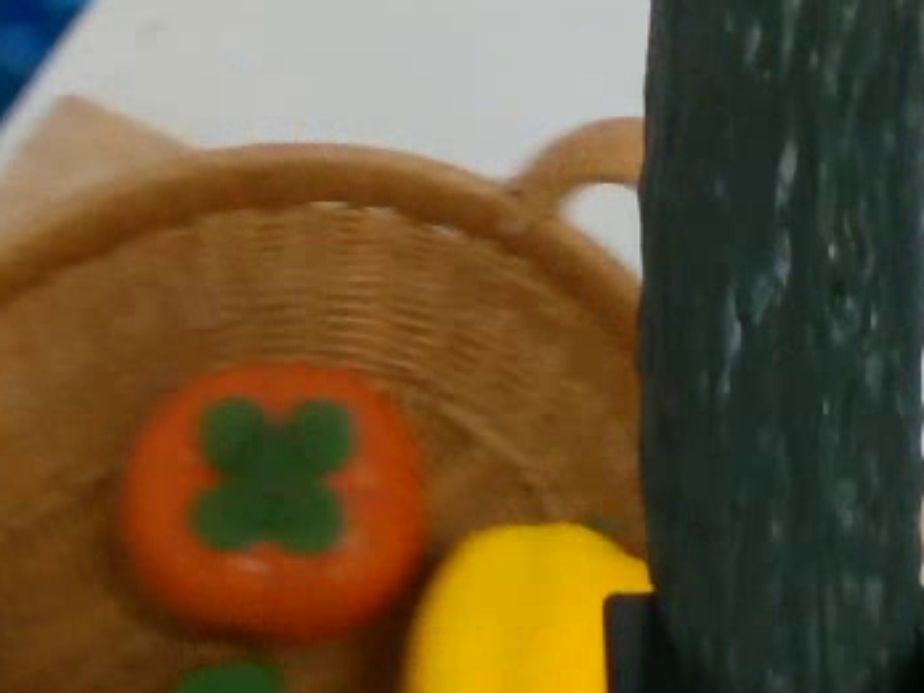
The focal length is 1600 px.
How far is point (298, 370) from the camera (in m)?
0.47
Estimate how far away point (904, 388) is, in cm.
17.2
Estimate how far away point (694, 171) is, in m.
0.17
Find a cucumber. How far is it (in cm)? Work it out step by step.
Pixel: (781, 288)
Endpoints: (640, 356), (919, 362)
Apparent size = √((919 − 640)² + (362 − 356)²) = 279 px
Actual size ≈ 3.0 cm
Distance = focal length × actual size / apparent size = 1600 × 3.0 / 279 = 17.2 cm
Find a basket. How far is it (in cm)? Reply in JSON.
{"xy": [436, 258], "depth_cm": 52.8}
